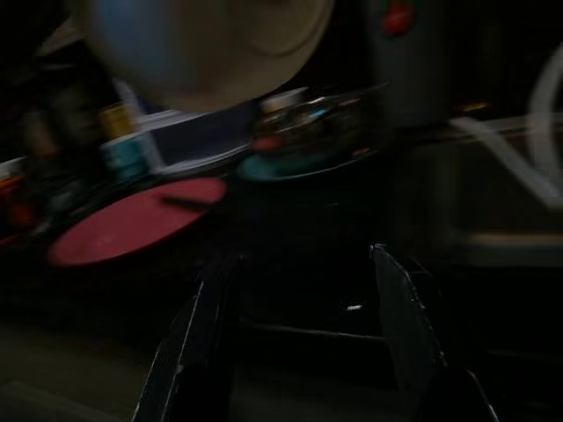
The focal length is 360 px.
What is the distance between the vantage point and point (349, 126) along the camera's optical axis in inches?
15.07

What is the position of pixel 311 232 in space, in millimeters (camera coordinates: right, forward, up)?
(24, 297, -25)

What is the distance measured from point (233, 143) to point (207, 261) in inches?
17.22

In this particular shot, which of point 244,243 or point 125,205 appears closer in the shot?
point 244,243

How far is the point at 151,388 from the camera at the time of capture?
61mm

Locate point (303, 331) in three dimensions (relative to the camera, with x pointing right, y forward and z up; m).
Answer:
(0.011, 0.194, -0.071)

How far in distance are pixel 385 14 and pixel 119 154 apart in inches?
24.55

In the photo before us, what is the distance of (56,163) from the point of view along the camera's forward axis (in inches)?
32.98

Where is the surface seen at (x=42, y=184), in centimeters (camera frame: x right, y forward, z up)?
(-53.1, 77.6, 3.9)

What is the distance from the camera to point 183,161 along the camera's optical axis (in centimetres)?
69.7

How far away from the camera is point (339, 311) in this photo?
19.9 cm

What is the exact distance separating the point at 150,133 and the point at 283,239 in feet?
1.597

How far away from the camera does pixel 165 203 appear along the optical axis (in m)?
0.447

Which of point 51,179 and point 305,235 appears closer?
point 305,235

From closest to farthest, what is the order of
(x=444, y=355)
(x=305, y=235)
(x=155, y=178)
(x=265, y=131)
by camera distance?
(x=444, y=355), (x=305, y=235), (x=265, y=131), (x=155, y=178)

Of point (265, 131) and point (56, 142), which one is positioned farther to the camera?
point (56, 142)

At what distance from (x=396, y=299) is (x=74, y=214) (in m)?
0.582

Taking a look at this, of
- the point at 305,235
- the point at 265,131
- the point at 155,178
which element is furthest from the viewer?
the point at 155,178

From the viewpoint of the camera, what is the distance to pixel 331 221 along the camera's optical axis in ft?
1.015

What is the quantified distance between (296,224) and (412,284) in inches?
9.28

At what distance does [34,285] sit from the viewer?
34.2 centimetres

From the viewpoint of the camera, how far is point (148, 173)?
0.711 m

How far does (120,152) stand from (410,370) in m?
0.838
